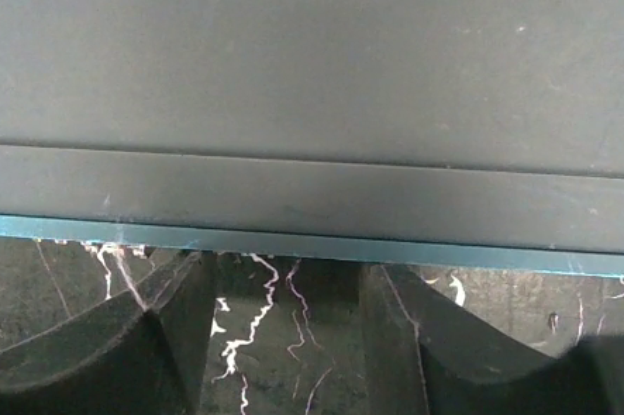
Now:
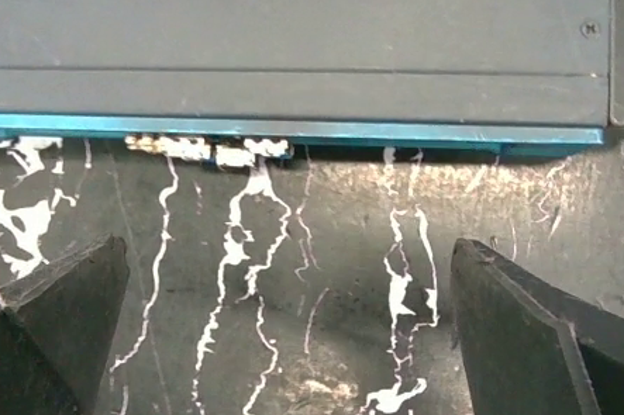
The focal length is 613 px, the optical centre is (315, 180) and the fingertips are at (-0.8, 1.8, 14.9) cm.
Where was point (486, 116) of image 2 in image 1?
[594, 241]
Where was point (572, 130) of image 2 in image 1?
out of view
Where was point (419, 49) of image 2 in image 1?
[491, 132]
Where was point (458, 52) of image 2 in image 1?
[557, 138]
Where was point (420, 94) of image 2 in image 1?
[489, 204]
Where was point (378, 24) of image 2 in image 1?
[427, 87]
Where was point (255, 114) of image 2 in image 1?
[222, 225]
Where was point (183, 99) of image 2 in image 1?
[107, 196]
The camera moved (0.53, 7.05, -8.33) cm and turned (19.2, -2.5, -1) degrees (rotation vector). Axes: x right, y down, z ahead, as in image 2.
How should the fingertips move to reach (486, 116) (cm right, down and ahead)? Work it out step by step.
Same point in image 1: (594, 241)
Lens distortion: small
Without the rotation = (594, 241) rotated by (-19.2, 2.5, 1) degrees = (654, 475)
Parallax in y = 475 − 116 = 359 px
Pixels from centre = 475 − 180 = 295 px
Depth = (focal length × move down − pixels from centre × move ahead) ÷ parallax = (613 × 7.05 − 295 × (-8.33)) ÷ 359 = (4321.65 − (-2457.35)) ÷ 359 = 6779 ÷ 359 = 18.9 cm
Right of the camera = (x − centre x) × depth ÷ focal length = (486 − 315) × 18.9 ÷ 613 = 5.3 cm
Down from the camera = (y − centre y) × depth ÷ focal length = (116 − 180) × 18.9 ÷ 613 = -2.0 cm
Offset = (right, down, depth) − fingertips = (5.3, -2.0, 18.9) − (-0.8, 1.8, 14.9) = (6.1, -3.8, 4.0) cm
Between the fingers? no
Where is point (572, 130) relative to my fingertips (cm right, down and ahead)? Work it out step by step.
Same point in image 1: out of view, so can't triangulate
Estimated depth ≈ 18.5 cm
Right of the camera = (x − centre x) × depth ÷ focal length = (572 − 315) × 18.5 ÷ 613 = 7.8 cm
Down from the camera = (y − centre y) × depth ÷ focal length = (130 − 180) × 18.5 ÷ 613 = -1.5 cm
Offset = (right, down, depth) − fingertips = (7.8, -1.5, 18.5) − (-0.8, 1.8, 14.9) = (8.6, -3.3, 3.6) cm
Between the fingers? no
